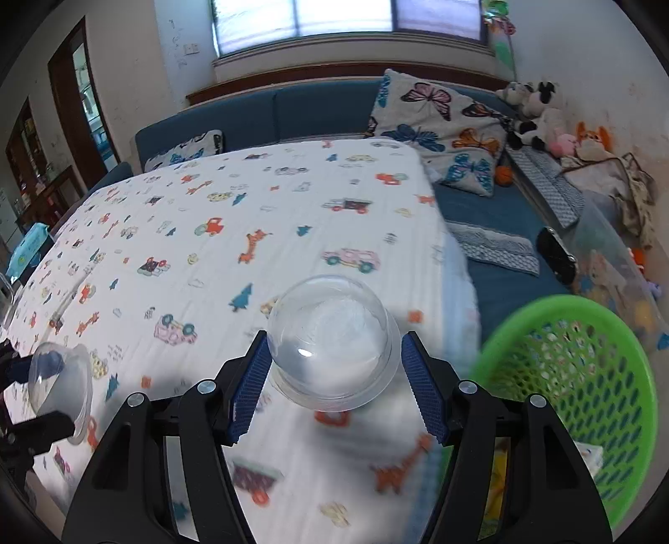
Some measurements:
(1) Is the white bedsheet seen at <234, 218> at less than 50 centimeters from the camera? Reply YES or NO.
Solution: YES
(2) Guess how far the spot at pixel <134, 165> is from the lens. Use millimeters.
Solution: about 1279 millimeters
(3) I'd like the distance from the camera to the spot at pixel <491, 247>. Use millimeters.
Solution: about 637 millimeters
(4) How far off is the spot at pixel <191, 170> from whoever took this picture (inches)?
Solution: about 17.7 inches
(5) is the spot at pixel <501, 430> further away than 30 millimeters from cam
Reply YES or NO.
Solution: YES
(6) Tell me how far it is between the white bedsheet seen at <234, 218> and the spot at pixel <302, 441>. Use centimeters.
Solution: about 26.2 centimeters
